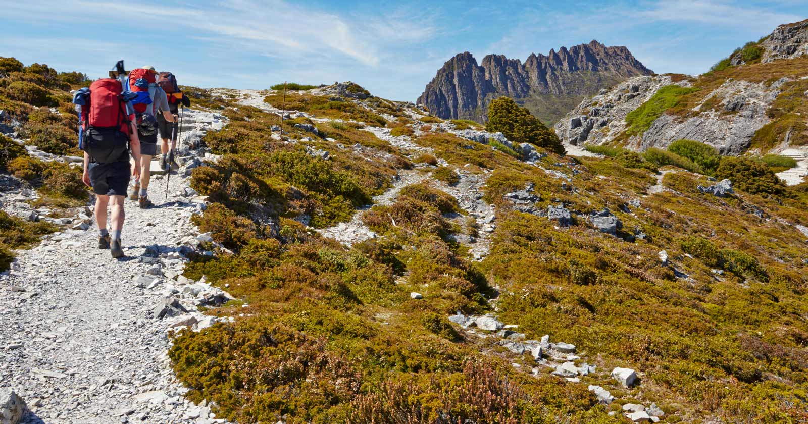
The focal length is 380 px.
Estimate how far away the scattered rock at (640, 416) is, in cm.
595.7
